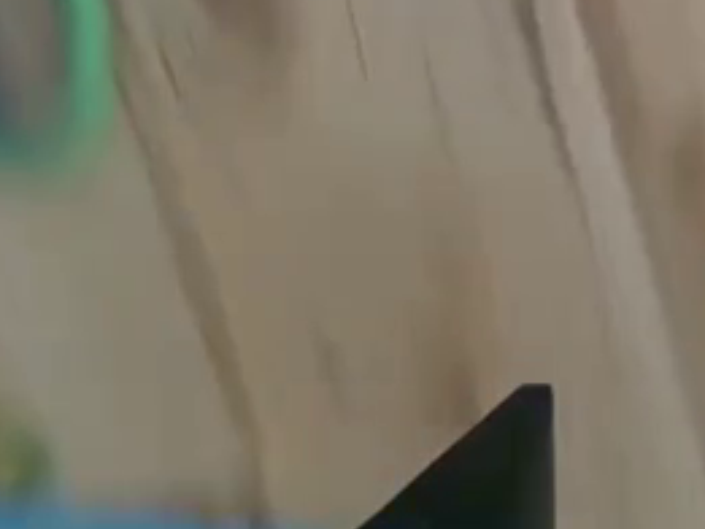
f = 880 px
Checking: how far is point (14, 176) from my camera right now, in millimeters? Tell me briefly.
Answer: The depth of point (14, 176) is 193 millimeters.
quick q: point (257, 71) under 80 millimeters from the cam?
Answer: nope
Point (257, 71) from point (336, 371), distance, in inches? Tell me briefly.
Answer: In the real scene, point (257, 71) and point (336, 371) are separated by 2.5 inches, point to point.
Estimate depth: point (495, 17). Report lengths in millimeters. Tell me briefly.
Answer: Point (495, 17) is at a depth of 182 millimeters.
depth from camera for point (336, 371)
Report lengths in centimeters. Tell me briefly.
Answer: From the viewpoint of this photo, point (336, 371) is 19.0 centimeters away.
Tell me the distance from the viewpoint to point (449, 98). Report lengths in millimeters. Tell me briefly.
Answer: In this image, the depth of point (449, 98) is roughly 184 millimeters.
